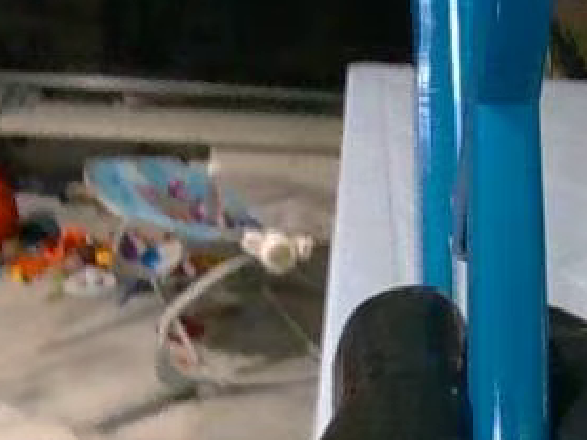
**Question:** distance from camera to the point at (142, 211)?
(A) 1352.7 cm (B) 627.1 cm (C) 290.8 cm (D) 134.8 cm
**Answer:** (D)

**Question:** distance from camera to the point at (499, 438)?
(A) 6.6 cm (B) 4.0 cm
**Answer:** (A)

**Question:** distance from camera to the point at (371, 158)?
(A) 49.1 cm (B) 33.4 cm (C) 15.4 cm (D) 22.7 cm
**Answer:** (A)

